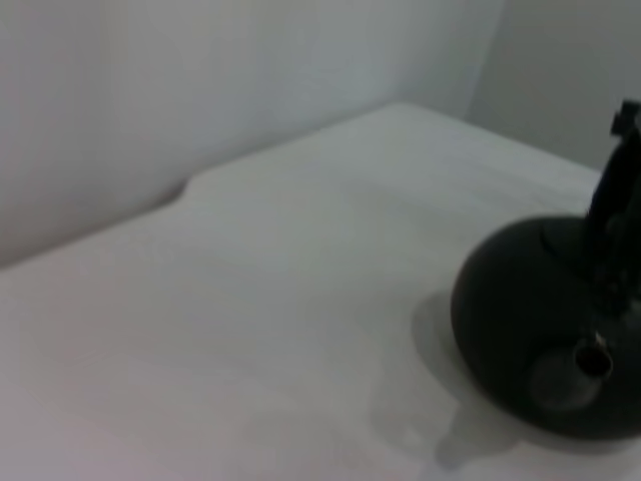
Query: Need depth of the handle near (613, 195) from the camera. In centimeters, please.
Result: 31.1
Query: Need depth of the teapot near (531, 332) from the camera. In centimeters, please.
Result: 28.7
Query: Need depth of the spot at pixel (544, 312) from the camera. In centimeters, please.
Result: 28.7
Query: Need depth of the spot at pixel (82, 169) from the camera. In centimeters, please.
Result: 40.4
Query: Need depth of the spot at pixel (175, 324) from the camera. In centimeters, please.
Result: 34.0
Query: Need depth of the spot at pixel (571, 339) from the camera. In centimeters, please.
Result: 27.4
